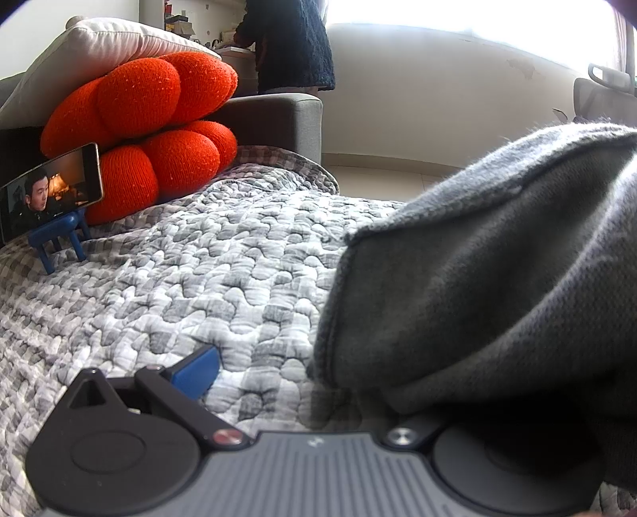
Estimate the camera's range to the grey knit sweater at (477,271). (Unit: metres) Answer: 0.071 metres.
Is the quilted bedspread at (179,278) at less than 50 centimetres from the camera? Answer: Yes.
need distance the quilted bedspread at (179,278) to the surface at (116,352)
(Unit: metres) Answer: 0.077 metres.
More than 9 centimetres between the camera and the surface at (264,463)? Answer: No.
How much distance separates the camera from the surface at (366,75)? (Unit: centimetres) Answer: 160.0 centimetres.
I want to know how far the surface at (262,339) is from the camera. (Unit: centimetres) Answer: 15.7 centimetres.
